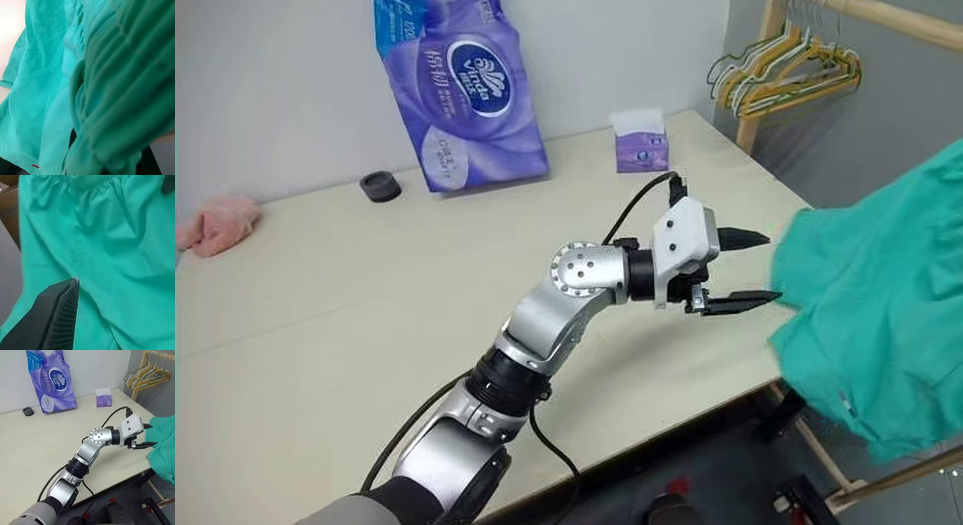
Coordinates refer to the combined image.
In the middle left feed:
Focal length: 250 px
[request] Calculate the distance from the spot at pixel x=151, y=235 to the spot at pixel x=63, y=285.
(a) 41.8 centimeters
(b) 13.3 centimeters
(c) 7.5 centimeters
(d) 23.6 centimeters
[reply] (d) 23.6 centimeters
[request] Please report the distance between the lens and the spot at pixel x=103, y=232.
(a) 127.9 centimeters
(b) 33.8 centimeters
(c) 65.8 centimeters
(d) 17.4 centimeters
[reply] (b) 33.8 centimeters
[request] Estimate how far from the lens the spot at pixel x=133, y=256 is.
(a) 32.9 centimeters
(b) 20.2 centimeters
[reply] (a) 32.9 centimeters
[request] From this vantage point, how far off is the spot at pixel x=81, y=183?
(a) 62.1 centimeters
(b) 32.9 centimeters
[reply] (b) 32.9 centimeters
